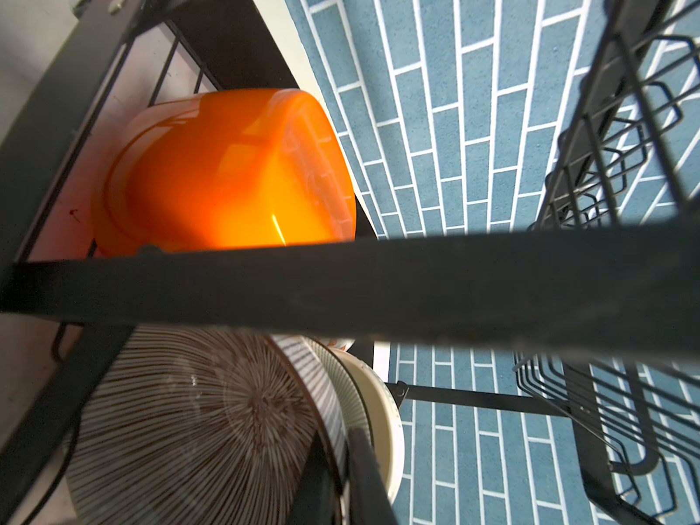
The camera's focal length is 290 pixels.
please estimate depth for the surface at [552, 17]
13.5 inches from the camera.
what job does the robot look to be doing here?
It seems to be handling dishes at a dish rack.
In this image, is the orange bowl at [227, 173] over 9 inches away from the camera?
no
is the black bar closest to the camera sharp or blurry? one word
Blurry
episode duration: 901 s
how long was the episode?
901 seconds
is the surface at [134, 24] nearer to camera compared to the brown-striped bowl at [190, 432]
yes
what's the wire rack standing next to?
It's next to a wall of blue tiles with white grout.
